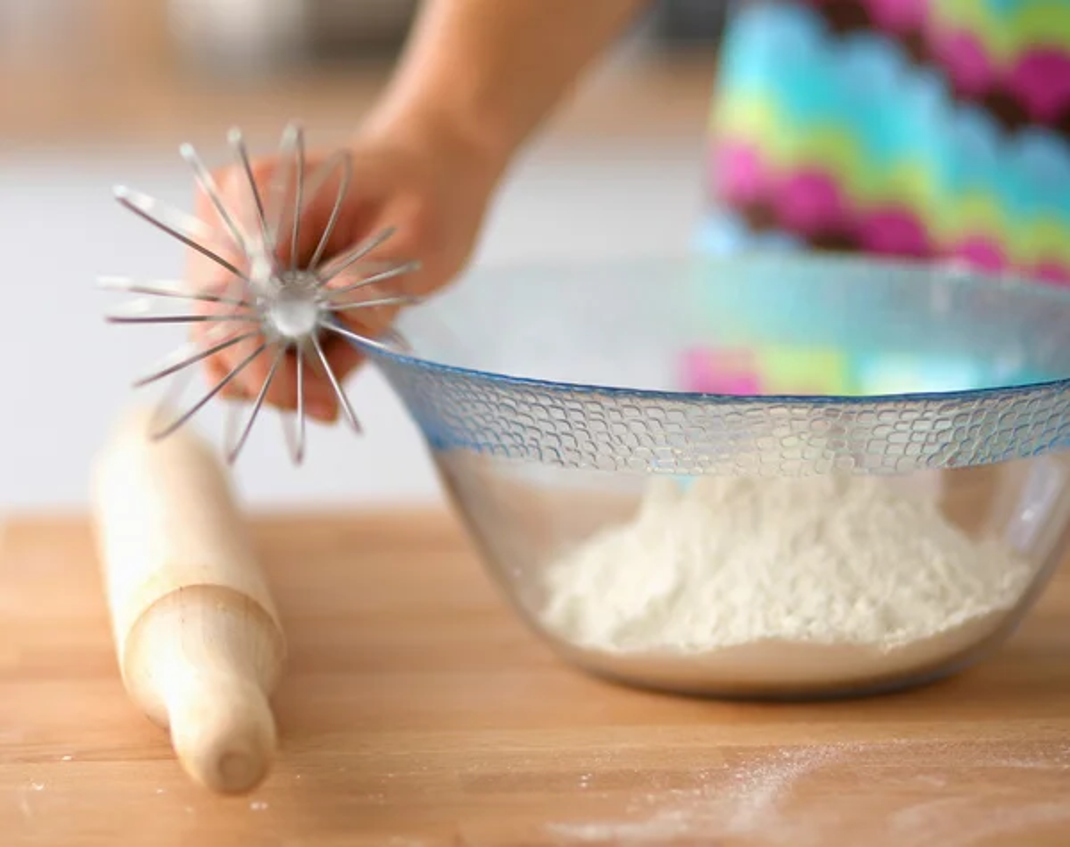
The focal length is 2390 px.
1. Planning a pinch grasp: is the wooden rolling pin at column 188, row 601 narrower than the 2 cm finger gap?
No
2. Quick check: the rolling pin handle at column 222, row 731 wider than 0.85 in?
Yes
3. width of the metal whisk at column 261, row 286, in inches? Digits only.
3.9
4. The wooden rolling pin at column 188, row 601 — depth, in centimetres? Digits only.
72.5
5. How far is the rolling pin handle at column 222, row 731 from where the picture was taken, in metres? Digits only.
0.640
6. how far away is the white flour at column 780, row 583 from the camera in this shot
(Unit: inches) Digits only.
28.8
